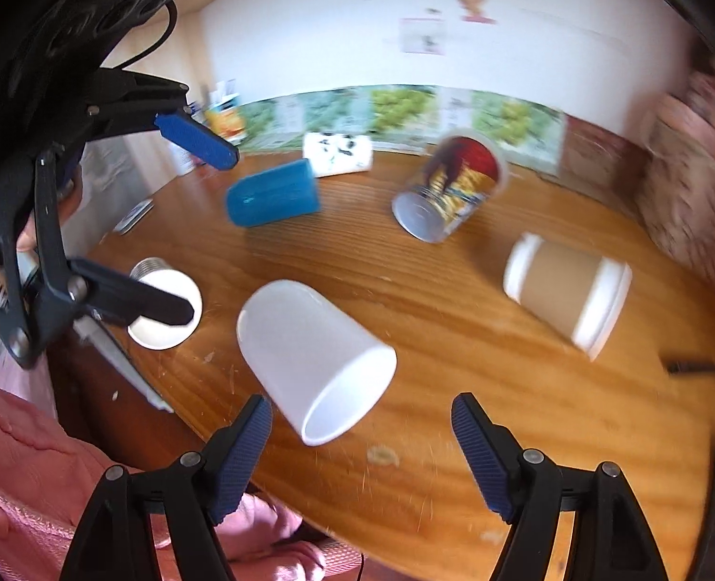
Looking at this photo, what's the depth of the wooden table at pixel <454, 307>?
a: 211 mm
b: 142 mm
-> a
Estimate how far the plain white plastic cup at pixel <311, 355> lies from the surface at <371, 555> in the physical scene.
a: 114 mm
b: 220 mm
-> a
the plain white plastic cup at pixel <311, 355> vs the surface at <315, 446>, which is further away
a: the surface at <315, 446>
b: the plain white plastic cup at pixel <311, 355>
-> a
Find the distance between the surface at <371, 555> and the camera.
a: 107 mm
b: 44 mm
c: 69 mm
d: 29 mm
-> a
Say the depth of the surface at <533, 159>.
a: 688 mm
b: 383 mm
c: 2224 mm
d: 1237 mm
-> b
